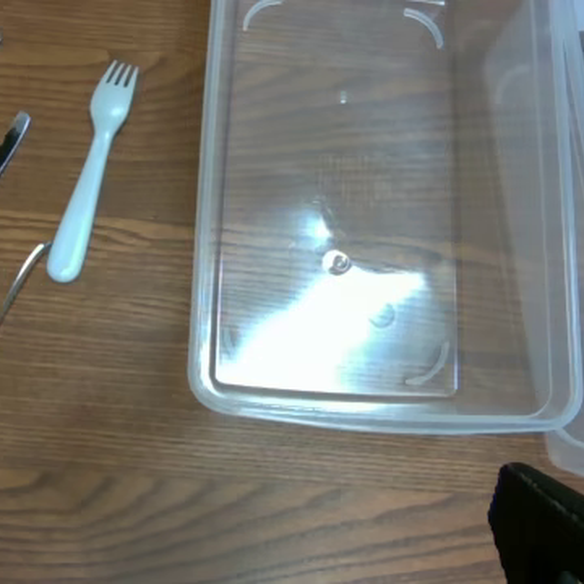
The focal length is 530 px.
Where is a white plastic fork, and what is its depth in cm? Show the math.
Position in the image: (112, 96)
Opposite edges: (59, 282), (122, 63)
Apparent size = sqrt((122 - 59)**2 + (282 - 63)**2) = 228 px
True size ~ 15.9 cm
Depth = focal length * true size / apparent size = 530 * 15.9 / 228 = 37.0 cm
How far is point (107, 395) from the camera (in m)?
0.325
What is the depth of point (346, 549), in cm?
31.7
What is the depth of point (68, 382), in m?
0.325
